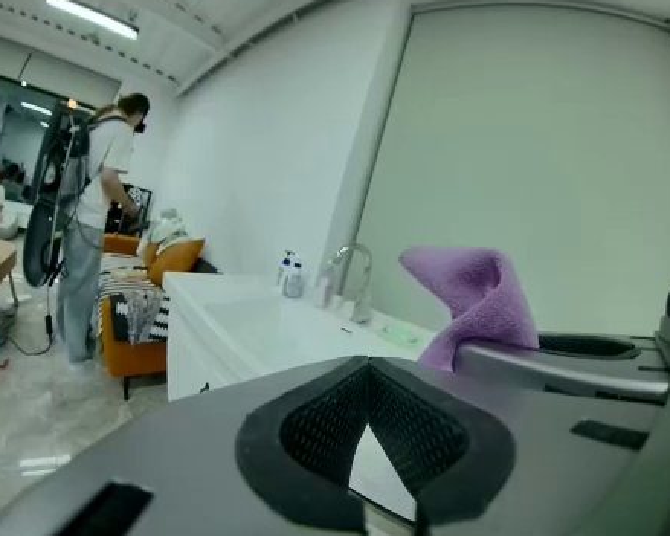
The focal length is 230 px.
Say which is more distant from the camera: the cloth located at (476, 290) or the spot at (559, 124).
the spot at (559, 124)
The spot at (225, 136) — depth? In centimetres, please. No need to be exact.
approx. 160 centimetres
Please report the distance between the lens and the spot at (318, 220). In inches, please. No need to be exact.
approx. 38 inches
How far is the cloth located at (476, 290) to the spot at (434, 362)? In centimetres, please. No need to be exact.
approx. 5 centimetres
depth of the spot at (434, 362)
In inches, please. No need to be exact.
approx. 5 inches
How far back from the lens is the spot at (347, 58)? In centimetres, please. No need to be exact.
approx. 94 centimetres
